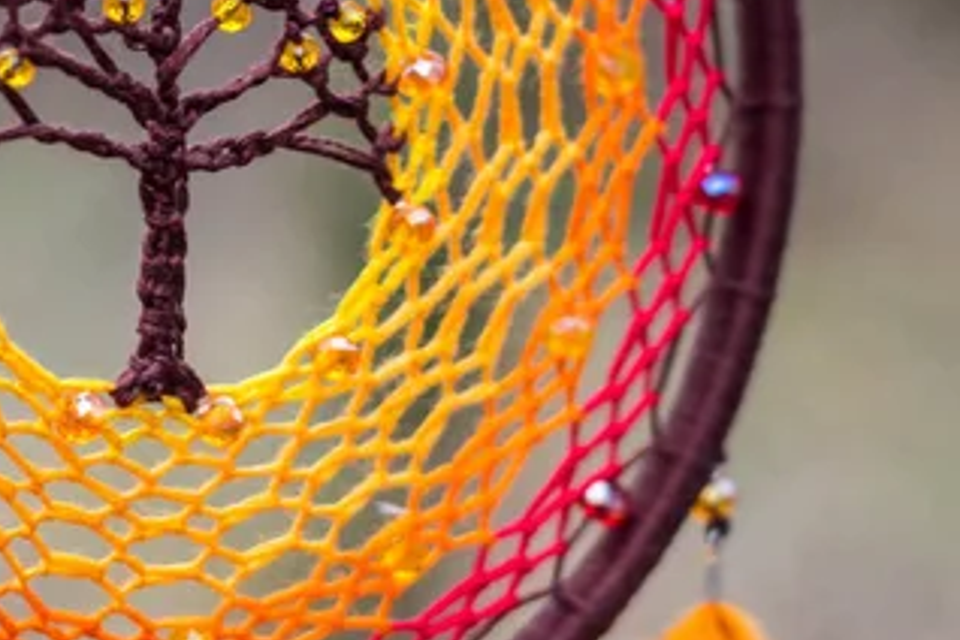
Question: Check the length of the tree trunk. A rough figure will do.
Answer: 0.03 m

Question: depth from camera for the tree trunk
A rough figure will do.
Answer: 0.36 m

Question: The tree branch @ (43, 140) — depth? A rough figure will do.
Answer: 0.36 m

